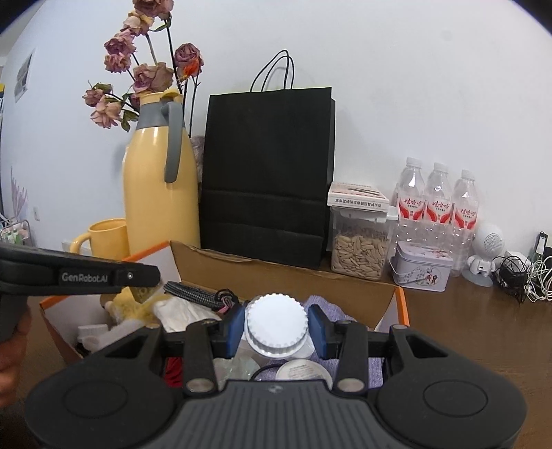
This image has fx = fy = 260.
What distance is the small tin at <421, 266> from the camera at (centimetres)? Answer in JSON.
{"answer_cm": 39.2}

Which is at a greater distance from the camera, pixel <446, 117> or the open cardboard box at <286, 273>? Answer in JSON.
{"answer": "pixel <446, 117>"}

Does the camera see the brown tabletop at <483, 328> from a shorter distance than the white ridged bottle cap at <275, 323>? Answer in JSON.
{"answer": false}

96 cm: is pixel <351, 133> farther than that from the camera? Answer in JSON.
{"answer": false}

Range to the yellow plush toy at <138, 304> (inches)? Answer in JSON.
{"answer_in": 9.1}

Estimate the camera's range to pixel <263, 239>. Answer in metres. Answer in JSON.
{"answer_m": 0.490}

